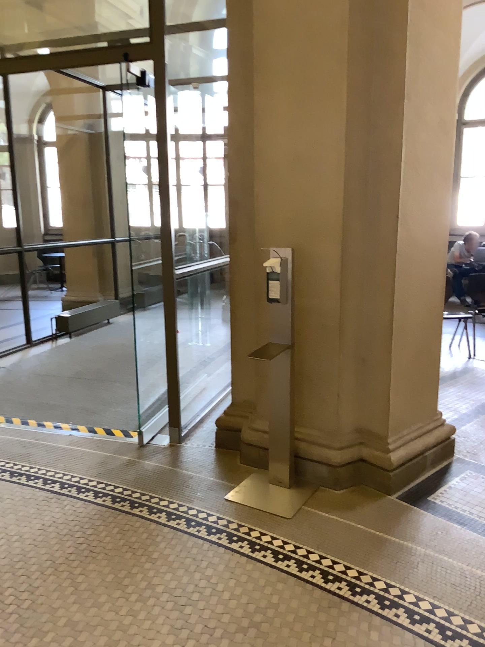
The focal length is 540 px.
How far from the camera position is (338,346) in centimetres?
299

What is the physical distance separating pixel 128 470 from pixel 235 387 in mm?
858

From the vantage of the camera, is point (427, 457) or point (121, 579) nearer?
point (121, 579)

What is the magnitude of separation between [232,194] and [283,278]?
0.89 meters

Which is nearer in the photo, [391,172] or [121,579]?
[121,579]

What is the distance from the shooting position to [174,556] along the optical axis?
2.43m

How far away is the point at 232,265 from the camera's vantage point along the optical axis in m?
3.52

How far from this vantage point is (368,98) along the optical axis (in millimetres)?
2764

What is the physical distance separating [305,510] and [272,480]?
32cm

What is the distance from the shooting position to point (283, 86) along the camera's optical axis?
9.34ft

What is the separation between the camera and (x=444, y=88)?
9.62 feet

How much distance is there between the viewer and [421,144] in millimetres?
2854

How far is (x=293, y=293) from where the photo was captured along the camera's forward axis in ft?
9.50

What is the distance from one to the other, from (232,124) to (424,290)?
4.98 feet

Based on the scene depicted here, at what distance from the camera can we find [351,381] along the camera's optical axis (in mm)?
3062

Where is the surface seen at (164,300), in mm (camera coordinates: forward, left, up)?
(3396, 501, 132)

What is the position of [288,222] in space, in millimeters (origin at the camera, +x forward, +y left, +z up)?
(2973, -246, 548)

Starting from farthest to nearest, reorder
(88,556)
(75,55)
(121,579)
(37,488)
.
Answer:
1. (75,55)
2. (37,488)
3. (88,556)
4. (121,579)

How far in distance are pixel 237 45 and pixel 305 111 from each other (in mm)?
690

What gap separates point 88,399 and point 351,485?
7.76 ft

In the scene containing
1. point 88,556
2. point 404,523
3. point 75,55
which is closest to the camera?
point 88,556

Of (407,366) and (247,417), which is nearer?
(407,366)

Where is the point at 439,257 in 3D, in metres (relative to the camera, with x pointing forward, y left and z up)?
(3.19, -1.16, 0.38)
